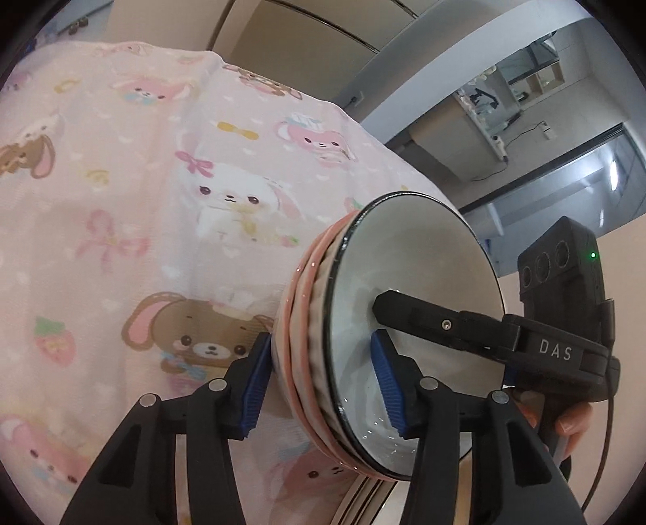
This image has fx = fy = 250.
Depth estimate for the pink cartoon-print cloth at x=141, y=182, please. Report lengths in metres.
About 0.110 metres
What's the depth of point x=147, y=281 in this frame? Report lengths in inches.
About 4.0 inches
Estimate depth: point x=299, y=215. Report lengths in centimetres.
About 17.2 centimetres
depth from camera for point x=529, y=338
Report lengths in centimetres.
About 6.9 centimetres
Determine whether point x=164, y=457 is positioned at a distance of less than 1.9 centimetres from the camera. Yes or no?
No
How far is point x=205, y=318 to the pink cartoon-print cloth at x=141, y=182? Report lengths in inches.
About 3.5 inches
